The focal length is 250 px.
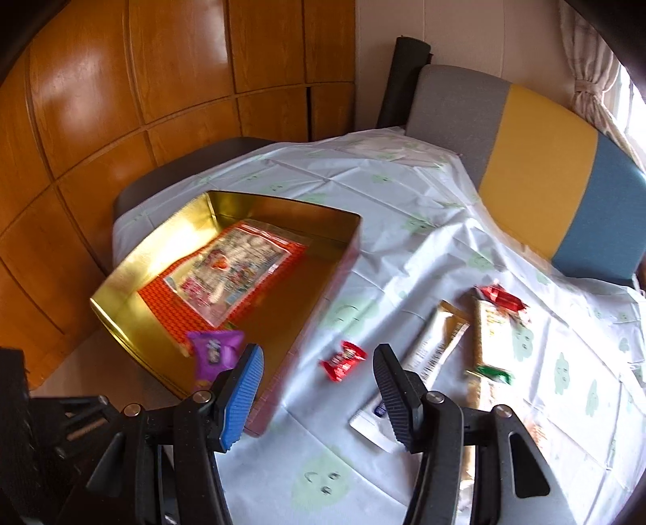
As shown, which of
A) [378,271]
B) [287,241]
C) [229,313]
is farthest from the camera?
[287,241]

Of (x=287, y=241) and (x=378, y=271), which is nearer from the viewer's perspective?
(x=378, y=271)

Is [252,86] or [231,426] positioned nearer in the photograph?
[231,426]

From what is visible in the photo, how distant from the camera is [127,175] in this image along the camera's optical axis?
0.631 meters

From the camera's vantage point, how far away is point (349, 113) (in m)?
1.203

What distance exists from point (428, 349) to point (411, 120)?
965mm

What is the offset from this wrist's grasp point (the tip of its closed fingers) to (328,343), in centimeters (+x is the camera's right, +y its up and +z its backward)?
(1.1, -2.5, -11.6)

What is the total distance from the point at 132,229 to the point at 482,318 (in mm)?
627

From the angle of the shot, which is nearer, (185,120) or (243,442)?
(243,442)

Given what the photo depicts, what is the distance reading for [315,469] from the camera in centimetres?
16.2

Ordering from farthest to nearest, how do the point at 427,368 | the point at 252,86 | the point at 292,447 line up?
the point at 252,86, the point at 427,368, the point at 292,447

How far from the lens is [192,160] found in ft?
2.181

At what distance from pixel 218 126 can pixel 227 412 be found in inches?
40.95

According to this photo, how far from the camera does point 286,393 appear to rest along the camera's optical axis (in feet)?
0.689

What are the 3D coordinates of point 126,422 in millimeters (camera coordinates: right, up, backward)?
(-65, -48, -56)

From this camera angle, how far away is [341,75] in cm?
99.4

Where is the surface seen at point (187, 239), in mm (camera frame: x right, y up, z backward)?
(-215, 72, -369)

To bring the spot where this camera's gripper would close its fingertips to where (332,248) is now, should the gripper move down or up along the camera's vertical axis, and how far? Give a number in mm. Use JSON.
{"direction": "up", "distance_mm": 82}

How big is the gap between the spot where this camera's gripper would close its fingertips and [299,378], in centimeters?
10.9

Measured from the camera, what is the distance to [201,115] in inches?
27.90

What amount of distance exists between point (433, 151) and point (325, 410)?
0.800m

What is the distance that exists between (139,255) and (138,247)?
13 mm

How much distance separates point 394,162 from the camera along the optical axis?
0.522m

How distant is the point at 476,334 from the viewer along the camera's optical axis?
23.1cm

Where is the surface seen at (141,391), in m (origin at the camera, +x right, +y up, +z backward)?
(-0.203, -0.126, -0.213)

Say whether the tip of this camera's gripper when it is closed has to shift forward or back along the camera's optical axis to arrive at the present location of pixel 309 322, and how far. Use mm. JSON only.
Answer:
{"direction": "forward", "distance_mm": 69}

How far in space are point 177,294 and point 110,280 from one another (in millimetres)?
107
